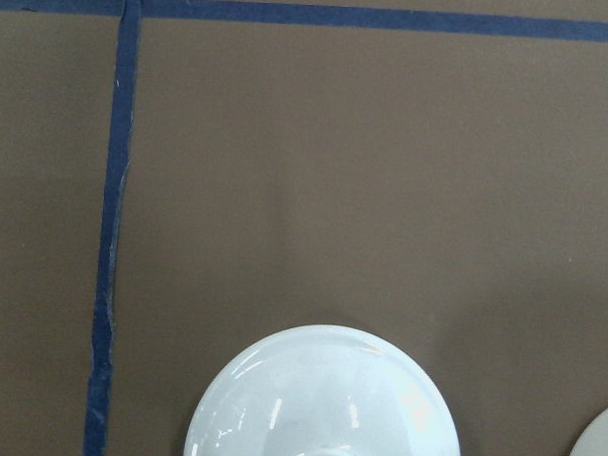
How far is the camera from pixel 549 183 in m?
0.207

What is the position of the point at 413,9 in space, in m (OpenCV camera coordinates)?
(0.051, -0.101, 0.214)

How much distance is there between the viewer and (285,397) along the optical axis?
7.54 inches

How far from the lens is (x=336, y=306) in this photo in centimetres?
19.9

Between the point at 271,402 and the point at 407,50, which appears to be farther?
the point at 407,50

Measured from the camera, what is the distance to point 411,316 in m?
0.199

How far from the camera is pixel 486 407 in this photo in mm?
196

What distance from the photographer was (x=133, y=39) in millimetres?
209

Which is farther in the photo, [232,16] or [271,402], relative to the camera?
[232,16]

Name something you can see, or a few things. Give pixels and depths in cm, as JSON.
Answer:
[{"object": "lid", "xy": [319, 397], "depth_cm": 19.2}]

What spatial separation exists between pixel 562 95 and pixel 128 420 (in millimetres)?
238

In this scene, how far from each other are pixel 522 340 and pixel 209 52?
0.188 metres

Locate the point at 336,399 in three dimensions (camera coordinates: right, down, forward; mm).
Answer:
(14, 71, 192)

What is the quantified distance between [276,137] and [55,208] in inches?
3.95

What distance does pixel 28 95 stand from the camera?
0.206 meters

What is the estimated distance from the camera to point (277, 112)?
207 millimetres
